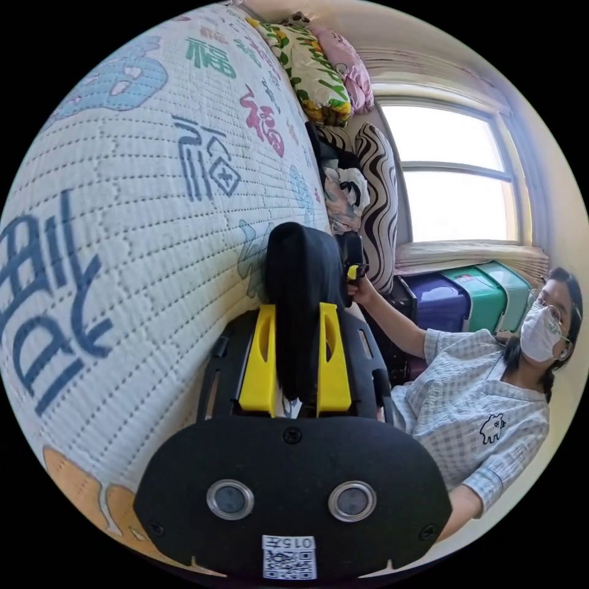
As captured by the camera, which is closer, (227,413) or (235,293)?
(227,413)

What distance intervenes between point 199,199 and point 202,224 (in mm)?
18

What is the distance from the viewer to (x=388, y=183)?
66.3cm

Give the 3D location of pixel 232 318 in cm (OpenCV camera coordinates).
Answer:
(-4.6, 1.3, 11.7)

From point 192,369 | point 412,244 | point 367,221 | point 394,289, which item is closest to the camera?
point 192,369

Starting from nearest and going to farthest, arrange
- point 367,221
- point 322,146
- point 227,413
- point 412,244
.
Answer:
point 227,413 → point 322,146 → point 367,221 → point 412,244

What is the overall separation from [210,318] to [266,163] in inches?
7.24

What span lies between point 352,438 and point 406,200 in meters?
1.461

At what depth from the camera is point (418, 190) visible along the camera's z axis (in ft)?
3.509

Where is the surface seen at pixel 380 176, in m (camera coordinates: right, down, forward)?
(0.406, -0.600, 0.648)

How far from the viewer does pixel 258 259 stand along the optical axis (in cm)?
15.2

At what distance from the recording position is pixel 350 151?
751 millimetres

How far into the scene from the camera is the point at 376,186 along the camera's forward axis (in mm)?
651

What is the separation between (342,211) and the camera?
603mm

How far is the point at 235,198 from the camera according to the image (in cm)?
11.9

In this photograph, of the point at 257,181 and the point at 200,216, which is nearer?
the point at 200,216

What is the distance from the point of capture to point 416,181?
1039 millimetres

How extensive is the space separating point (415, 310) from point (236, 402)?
0.900m

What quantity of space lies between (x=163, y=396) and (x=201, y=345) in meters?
0.036

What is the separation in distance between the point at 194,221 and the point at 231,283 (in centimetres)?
4.9

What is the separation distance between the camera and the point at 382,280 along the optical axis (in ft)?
2.402

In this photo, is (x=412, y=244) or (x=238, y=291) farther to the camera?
(x=412, y=244)

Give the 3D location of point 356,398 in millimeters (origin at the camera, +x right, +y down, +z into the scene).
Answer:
(25, 40, 62)
